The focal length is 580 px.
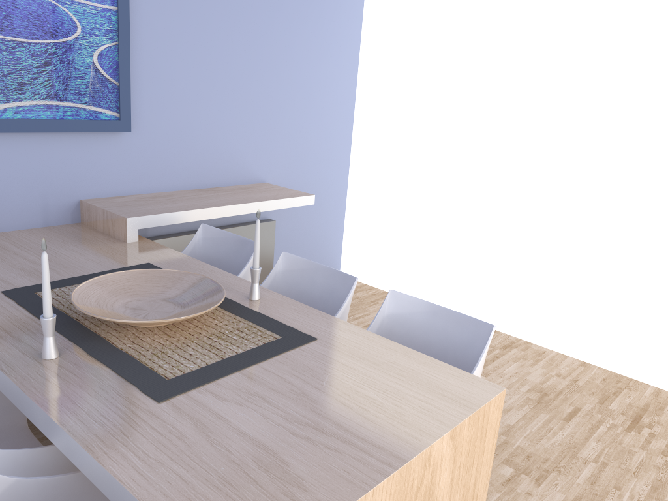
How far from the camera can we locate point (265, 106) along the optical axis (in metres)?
3.79

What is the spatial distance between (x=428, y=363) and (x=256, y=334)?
0.56 m

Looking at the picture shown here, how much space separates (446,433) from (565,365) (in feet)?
7.84

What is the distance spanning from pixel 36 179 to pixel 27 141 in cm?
18

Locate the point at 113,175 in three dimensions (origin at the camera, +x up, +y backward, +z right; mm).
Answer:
(401, -3109, -1187)

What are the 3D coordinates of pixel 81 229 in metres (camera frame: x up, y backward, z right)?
(0.10, -2.90, -1.27)

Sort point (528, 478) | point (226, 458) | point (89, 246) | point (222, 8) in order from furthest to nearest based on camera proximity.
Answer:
1. point (222, 8)
2. point (89, 246)
3. point (528, 478)
4. point (226, 458)

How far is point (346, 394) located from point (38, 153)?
209 cm

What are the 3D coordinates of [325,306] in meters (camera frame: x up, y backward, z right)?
(-0.24, -2.47, -0.03)

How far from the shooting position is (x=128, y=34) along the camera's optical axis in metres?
2.91

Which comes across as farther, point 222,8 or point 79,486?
point 222,8

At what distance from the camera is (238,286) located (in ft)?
7.57

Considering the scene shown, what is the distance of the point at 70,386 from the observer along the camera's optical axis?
1495 millimetres

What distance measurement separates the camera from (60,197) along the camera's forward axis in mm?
2922

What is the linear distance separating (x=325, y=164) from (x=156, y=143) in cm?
146

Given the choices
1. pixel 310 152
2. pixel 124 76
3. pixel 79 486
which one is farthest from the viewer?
pixel 310 152

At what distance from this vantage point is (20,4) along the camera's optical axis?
252 centimetres

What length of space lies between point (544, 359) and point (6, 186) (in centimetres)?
312

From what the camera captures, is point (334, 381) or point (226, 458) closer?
point (226, 458)

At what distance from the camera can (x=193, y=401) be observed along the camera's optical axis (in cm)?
147

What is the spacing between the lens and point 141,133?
10.4 ft

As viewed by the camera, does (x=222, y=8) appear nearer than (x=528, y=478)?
No

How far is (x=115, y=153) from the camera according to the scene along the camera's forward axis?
3.09 m
